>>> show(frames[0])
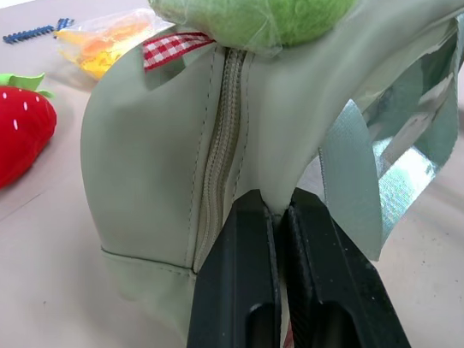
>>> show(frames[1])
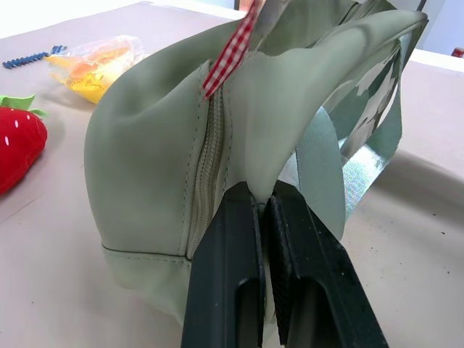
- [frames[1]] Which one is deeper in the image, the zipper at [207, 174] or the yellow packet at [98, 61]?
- the yellow packet
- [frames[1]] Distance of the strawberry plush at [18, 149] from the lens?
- around 9.0 inches
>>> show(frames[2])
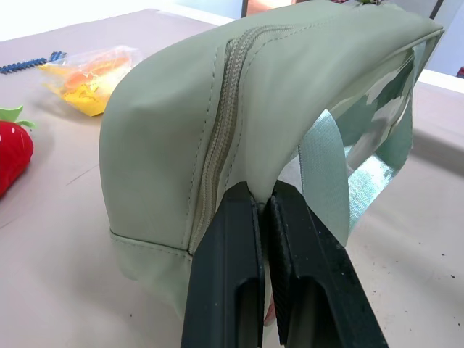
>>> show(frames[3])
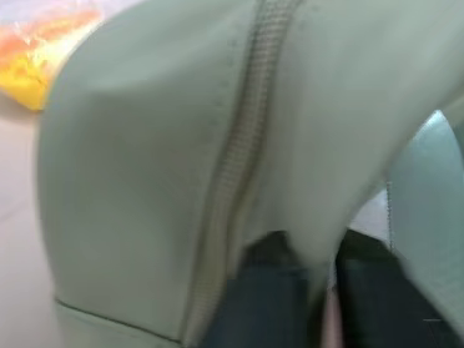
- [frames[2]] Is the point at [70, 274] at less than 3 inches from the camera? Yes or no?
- no
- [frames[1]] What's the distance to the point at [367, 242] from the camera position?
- around 9.2 inches
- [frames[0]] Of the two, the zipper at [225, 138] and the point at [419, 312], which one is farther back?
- the point at [419, 312]
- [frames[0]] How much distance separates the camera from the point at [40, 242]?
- around 8.6 inches
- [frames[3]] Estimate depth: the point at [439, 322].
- around 2.6 inches
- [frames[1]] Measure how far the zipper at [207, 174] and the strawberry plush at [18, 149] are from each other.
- around 8.2 inches
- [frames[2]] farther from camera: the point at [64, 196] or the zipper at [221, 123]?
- the point at [64, 196]
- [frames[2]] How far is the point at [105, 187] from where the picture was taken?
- around 4.7 inches
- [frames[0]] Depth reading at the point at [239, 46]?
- around 3.6 inches
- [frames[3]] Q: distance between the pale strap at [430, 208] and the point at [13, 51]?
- around 11.9 inches
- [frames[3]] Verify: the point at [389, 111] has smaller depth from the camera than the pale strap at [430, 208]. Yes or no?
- yes
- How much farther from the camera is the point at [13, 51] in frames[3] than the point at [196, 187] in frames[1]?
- 8.8 inches
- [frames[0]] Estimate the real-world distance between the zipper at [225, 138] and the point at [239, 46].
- around 1.1 inches
